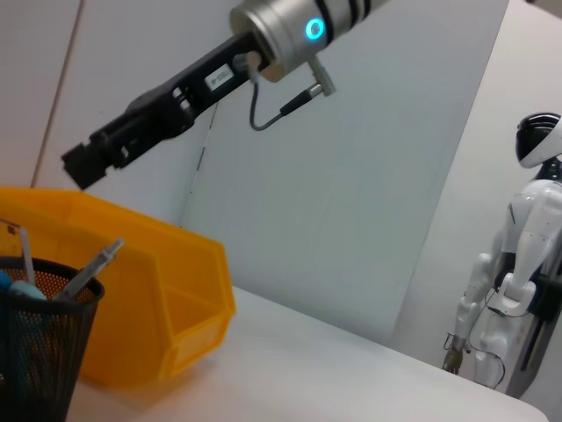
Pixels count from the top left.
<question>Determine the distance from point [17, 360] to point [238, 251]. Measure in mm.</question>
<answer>In the real scene, point [17, 360] and point [238, 251] are separated by 602 millimetres, point to point.</answer>
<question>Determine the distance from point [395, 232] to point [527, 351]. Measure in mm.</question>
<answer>In the real scene, point [395, 232] and point [527, 351] are separated by 1367 millimetres, point to point.</answer>
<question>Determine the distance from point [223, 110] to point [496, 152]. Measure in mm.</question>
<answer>In the real scene, point [223, 110] and point [496, 152] are separated by 1980 millimetres, point to point.</answer>
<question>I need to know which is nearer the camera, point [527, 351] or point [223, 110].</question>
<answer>Point [527, 351] and point [223, 110] differ in depth, and the closer of them is point [223, 110].</answer>
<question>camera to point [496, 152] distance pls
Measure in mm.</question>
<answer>Measured from the camera, point [496, 152] is 2535 millimetres away.</answer>
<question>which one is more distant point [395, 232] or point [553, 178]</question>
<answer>Between point [395, 232] and point [553, 178], the object deeper in the scene is point [553, 178].</answer>
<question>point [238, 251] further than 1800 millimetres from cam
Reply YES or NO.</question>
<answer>NO.</answer>
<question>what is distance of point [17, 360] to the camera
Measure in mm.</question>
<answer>The depth of point [17, 360] is 304 millimetres.</answer>
